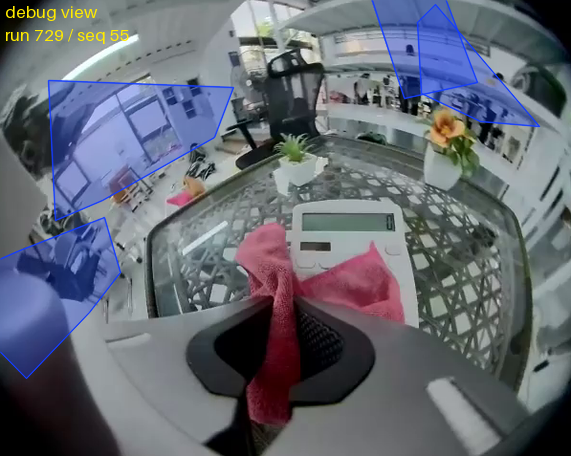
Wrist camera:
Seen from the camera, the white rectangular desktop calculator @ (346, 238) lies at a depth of 0.14 metres.
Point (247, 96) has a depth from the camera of 2.45 metres.
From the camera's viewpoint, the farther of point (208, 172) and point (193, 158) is point (193, 158).
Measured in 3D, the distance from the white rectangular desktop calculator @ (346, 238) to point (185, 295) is 0.21 metres.
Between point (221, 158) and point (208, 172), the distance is 1.41 metres.
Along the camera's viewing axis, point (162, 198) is 2.18 metres out.
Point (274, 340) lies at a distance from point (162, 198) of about 3.16 metres.
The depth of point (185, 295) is 0.16 metres.
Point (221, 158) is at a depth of 2.65 metres.
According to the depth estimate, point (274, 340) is 0.09 metres from the camera.
